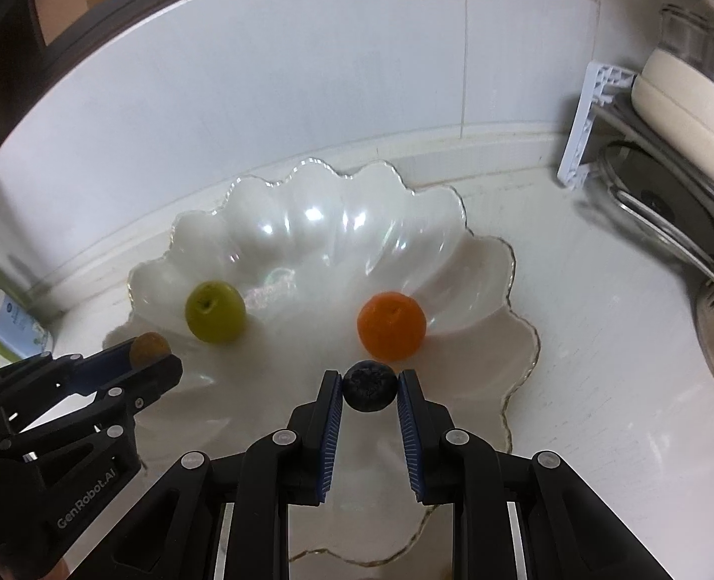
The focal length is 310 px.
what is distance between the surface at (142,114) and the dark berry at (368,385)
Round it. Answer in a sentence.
Taking depth into account, the surface at (142,114) and the dark berry at (368,385) are 0.28 metres apart.
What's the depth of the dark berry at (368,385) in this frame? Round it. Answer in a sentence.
The camera is separated from the dark berry at (368,385) by 0.11 metres.
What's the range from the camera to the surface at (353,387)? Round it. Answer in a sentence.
The surface at (353,387) is at a depth of 0.12 metres.
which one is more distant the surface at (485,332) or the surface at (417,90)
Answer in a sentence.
Measured from the camera, the farther of the surface at (485,332) and the surface at (417,90) is the surface at (417,90).
